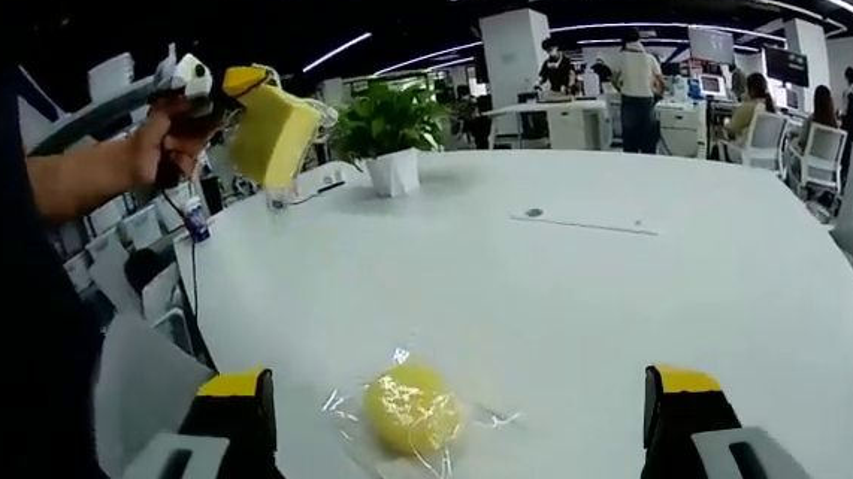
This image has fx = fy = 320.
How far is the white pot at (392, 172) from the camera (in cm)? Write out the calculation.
Real span ≈ 13.6 cm
Edge pixels: (373, 180), (418, 169)
Span in the image = √((418 - 373)² + (180 - 169)²) = 46 px
Distance = focal length × real span / span in the image = 320 × 13.6 / 46 = 94.6 cm
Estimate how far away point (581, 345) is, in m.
0.302
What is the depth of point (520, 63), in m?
5.040
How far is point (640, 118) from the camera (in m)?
2.251
